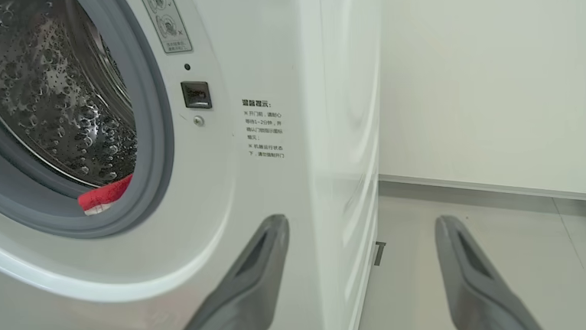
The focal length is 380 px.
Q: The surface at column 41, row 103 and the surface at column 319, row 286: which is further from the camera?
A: The surface at column 41, row 103
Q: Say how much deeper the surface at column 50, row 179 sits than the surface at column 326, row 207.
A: About 16.6 centimeters
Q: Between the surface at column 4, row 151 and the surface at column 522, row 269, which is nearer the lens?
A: The surface at column 4, row 151
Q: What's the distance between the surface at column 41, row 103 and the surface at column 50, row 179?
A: About 22.4 centimeters
